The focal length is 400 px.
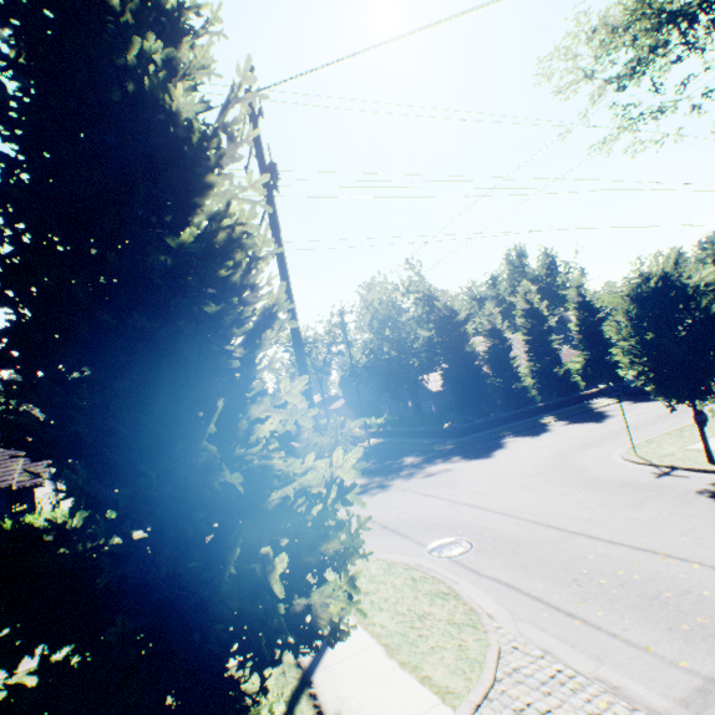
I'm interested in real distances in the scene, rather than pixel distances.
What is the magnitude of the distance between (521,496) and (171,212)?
1240cm

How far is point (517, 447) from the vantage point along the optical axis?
20.5m

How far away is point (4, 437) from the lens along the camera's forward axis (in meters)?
4.15

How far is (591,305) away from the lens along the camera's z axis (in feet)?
120

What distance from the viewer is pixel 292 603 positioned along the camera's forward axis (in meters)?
4.46

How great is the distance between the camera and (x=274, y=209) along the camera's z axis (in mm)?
8997

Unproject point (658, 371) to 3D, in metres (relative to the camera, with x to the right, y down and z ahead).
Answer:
(9.56, 0.44, 13.06)

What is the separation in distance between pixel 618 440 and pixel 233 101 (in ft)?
62.9

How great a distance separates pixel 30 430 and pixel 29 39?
4.29 meters

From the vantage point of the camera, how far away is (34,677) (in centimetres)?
765

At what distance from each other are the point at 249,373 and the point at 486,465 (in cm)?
1476

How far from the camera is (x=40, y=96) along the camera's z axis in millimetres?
4195

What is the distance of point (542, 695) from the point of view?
5040 mm

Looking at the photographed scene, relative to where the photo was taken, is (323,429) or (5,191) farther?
(323,429)

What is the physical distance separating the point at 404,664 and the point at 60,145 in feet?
27.9

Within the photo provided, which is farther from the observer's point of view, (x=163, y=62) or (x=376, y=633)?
(x=376, y=633)

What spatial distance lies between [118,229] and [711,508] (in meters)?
13.0

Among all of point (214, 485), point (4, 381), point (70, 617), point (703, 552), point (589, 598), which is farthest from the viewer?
point (703, 552)

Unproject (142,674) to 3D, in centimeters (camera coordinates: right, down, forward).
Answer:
(-207, 304, 382)

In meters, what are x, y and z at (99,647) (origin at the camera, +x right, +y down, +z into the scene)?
(-2.50, 2.79, 3.82)

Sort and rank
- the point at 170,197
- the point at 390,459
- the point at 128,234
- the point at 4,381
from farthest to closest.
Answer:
the point at 390,459, the point at 170,197, the point at 128,234, the point at 4,381

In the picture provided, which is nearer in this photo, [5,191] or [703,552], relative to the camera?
[5,191]

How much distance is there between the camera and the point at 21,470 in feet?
69.9
